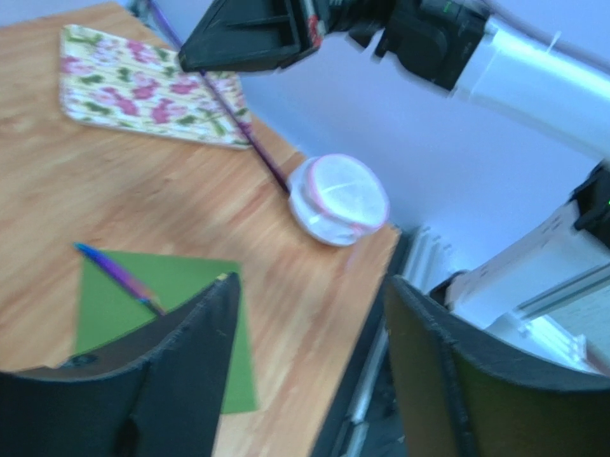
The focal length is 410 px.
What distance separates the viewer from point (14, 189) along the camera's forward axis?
1.618ft

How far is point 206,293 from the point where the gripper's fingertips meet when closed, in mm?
43

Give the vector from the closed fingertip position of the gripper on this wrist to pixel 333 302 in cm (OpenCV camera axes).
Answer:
(4.3, 9.5, 49.0)

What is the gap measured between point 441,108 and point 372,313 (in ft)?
1.256

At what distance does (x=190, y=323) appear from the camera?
0.096m

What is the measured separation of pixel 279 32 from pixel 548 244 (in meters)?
0.340

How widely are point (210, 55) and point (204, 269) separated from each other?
1.136 feet

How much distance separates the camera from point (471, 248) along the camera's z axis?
868 millimetres

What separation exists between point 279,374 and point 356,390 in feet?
0.396

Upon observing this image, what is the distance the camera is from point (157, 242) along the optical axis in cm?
54.9

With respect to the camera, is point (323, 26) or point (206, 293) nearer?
point (206, 293)

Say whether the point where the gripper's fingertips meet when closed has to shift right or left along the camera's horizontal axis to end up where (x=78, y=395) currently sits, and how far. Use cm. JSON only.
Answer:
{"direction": "left", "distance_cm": 2.9}

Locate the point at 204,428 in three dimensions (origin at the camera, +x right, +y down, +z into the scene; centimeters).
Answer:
(-2.5, 5.0, 10.3)

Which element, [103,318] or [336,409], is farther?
[336,409]

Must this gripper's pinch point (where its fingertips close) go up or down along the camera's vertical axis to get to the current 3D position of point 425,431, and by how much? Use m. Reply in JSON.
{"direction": "down", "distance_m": 0.027}

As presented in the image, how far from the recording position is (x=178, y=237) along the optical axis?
567mm

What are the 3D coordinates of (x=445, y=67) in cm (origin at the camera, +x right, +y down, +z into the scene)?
(11.5, -13.1, 33.4)

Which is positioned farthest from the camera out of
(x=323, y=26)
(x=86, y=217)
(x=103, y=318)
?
(x=86, y=217)

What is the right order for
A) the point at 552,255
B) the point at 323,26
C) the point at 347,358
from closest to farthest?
the point at 323,26 < the point at 552,255 < the point at 347,358

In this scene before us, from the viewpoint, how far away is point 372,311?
0.670m

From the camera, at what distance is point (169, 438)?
0.256ft

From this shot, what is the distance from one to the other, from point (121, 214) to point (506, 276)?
1.587ft

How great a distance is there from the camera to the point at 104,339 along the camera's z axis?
45.1 centimetres

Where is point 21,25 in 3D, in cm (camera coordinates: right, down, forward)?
(-43.5, -31.2, 63.8)

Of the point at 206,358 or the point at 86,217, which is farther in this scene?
the point at 86,217

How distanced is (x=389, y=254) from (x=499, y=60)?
1.580ft

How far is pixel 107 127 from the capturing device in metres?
0.610
